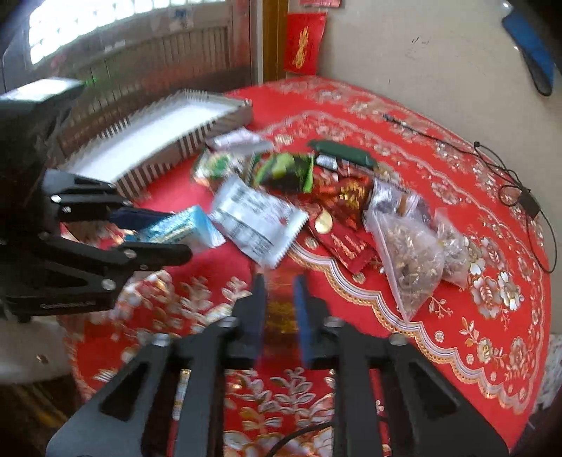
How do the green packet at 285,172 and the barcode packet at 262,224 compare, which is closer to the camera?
barcode packet
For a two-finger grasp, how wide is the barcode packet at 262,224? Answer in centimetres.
5.2
